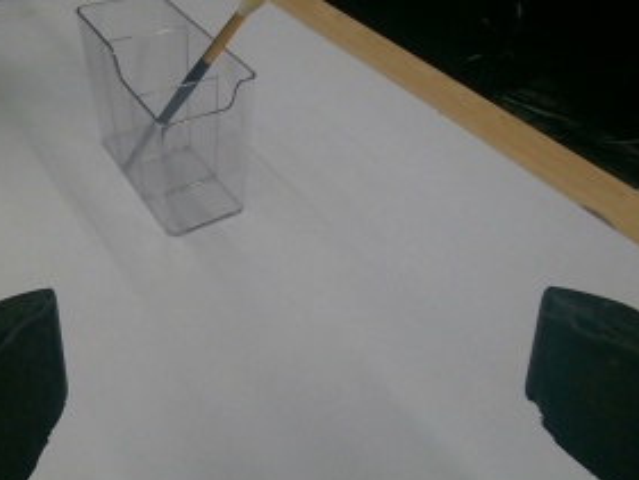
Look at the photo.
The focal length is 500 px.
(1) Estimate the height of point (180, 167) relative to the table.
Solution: 2.1 inches
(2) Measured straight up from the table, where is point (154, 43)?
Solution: 3.5 inches
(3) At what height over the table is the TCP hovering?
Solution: 6.0 inches
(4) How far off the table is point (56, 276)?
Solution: 0.0 inches
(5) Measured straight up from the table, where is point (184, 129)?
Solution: 3.2 inches
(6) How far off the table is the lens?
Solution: 9.5 inches
